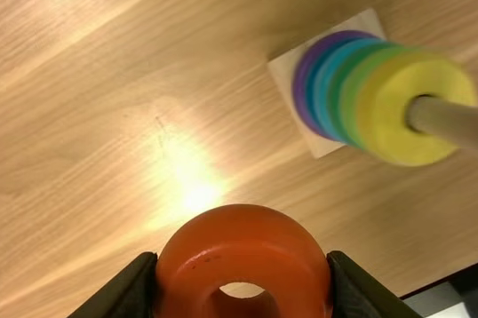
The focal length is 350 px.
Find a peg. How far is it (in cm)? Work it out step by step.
Location: (460, 123)
Edge pixels: (459, 147), (468, 107)
Apparent size = sqrt((468 - 459)^2 + (147 - 107)^2) = 41 px
True size ≈ 1.4 cm
Distance from the camera = focal length * true size / apparent size = 350 * 1.4 / 41 = 12.0 cm
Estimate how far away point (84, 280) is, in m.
0.326
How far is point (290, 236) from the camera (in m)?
0.081
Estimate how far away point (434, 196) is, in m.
0.305
